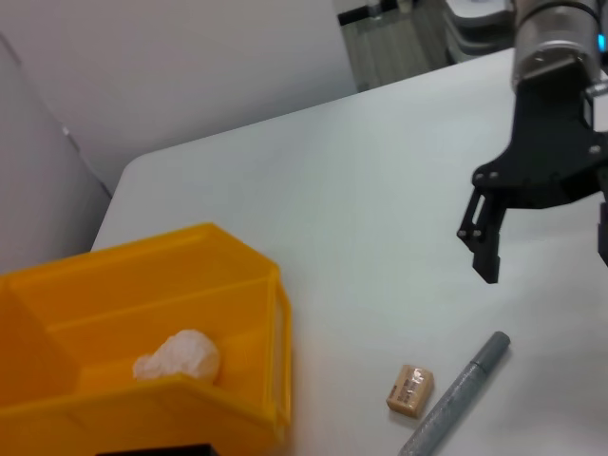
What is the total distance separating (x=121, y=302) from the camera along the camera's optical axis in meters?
0.47

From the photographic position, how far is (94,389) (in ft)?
1.65

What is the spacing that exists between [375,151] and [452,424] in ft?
1.10

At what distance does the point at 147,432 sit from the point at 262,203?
312 millimetres

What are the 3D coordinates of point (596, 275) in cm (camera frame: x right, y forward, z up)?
(22.2, 43.5, -3.3)

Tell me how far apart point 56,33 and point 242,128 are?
0.817 ft

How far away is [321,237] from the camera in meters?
0.56

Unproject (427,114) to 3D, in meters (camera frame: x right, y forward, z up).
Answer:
(0.146, 0.658, 0.132)

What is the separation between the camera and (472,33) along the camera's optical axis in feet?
6.64

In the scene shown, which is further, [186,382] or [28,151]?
[28,151]

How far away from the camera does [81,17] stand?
27.50 inches

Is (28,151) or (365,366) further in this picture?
(28,151)

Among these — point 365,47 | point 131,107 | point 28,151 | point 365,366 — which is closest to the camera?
point 365,366

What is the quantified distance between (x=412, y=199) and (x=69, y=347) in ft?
1.11

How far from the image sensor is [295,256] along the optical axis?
553 millimetres

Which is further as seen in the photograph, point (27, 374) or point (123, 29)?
point (123, 29)

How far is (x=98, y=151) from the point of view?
0.81 metres

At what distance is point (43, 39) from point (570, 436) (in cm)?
69.2

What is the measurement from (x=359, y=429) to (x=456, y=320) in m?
0.11

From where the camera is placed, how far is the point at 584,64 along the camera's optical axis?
0.34 metres

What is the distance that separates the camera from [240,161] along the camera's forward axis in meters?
0.71

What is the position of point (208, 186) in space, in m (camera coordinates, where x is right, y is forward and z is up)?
(-0.107, 0.691, 0.052)

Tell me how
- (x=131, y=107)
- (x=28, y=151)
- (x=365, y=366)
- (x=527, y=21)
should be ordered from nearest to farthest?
(x=527, y=21), (x=365, y=366), (x=28, y=151), (x=131, y=107)
